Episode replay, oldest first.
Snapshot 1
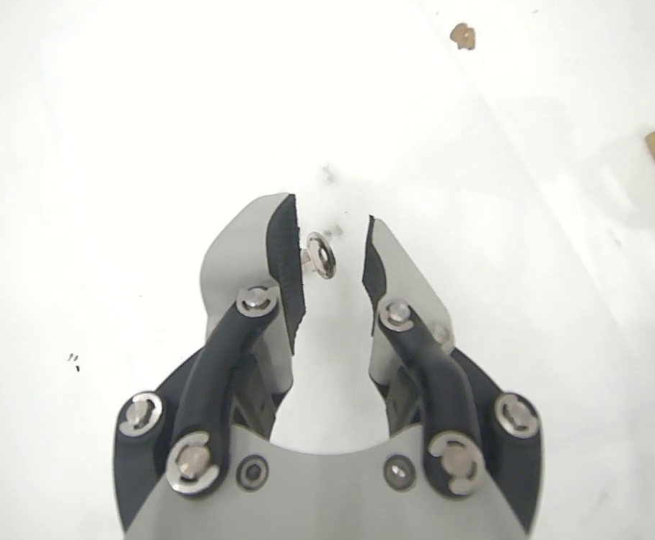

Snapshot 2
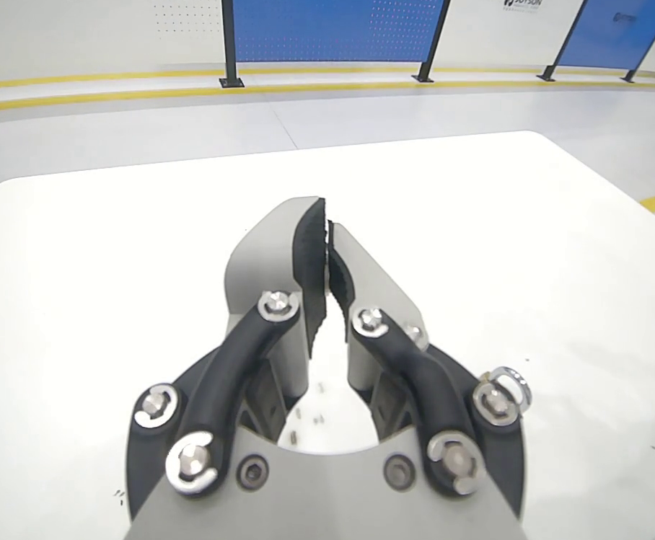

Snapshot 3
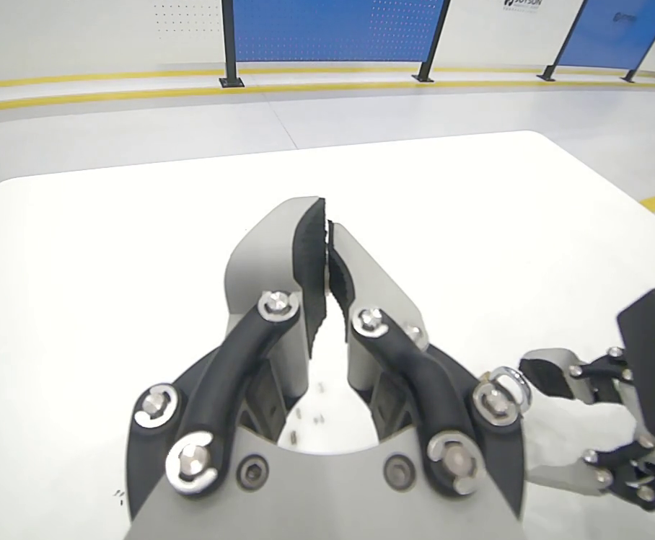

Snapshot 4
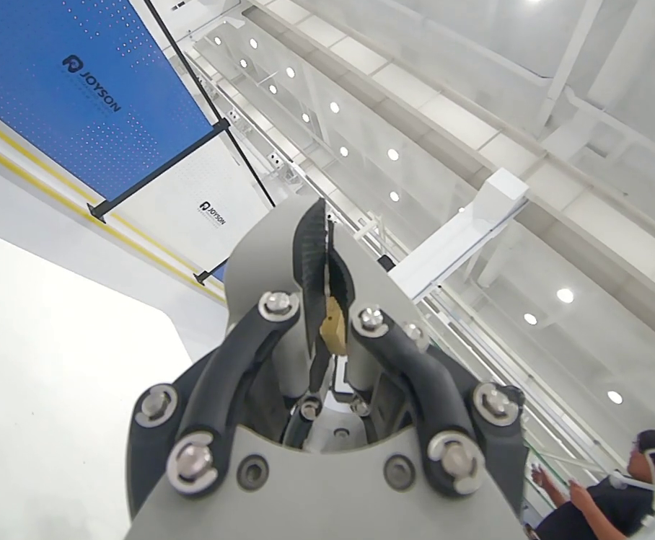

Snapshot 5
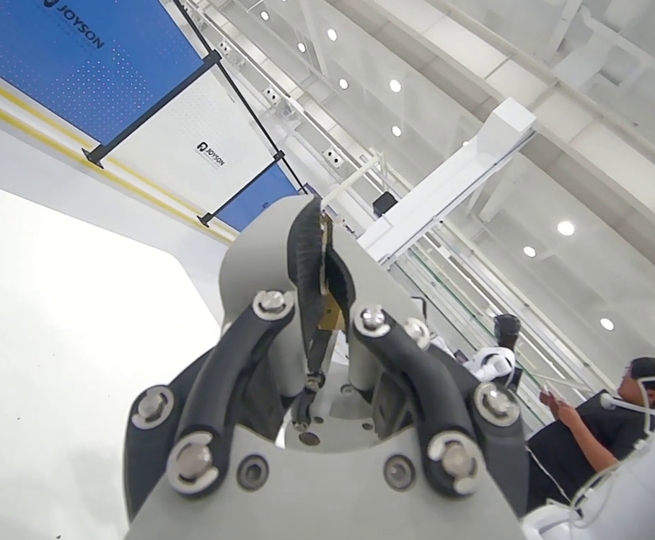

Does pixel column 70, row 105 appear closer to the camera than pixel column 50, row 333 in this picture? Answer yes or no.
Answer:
No
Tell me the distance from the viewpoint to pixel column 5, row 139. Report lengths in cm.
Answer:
154.6 centimeters
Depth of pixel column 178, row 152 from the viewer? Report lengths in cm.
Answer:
276.1 centimeters
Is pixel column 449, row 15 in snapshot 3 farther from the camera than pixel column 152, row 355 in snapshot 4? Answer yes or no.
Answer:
Yes
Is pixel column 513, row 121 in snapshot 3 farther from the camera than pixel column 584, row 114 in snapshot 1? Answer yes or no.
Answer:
Yes
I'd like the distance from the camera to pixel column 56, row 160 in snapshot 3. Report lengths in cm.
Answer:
139.9 centimeters
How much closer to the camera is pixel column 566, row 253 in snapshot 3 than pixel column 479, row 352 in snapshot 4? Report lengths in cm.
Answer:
683.6 centimeters
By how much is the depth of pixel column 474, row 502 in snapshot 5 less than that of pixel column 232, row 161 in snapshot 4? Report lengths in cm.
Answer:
274.8 centimeters
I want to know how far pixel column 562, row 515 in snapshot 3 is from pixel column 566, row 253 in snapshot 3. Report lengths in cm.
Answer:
33.4 centimeters
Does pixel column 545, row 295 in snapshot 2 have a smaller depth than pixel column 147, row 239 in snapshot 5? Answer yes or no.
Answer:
Yes
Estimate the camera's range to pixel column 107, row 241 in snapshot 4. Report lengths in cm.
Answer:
228.5 centimeters
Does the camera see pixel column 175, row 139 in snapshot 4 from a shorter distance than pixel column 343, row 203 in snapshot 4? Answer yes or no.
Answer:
Yes
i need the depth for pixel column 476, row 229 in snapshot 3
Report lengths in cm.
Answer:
48.2 centimeters
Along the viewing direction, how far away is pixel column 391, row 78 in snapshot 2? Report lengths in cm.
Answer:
232.6 centimeters
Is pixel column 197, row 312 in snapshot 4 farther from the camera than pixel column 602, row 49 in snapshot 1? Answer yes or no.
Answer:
Yes
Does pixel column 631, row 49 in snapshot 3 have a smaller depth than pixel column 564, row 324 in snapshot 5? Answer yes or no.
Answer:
Yes
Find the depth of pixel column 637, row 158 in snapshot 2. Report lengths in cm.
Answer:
206.4 centimeters
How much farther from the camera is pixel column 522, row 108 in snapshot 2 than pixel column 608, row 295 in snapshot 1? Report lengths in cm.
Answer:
216.5 centimeters
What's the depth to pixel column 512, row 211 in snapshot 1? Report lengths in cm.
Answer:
14.0 centimeters
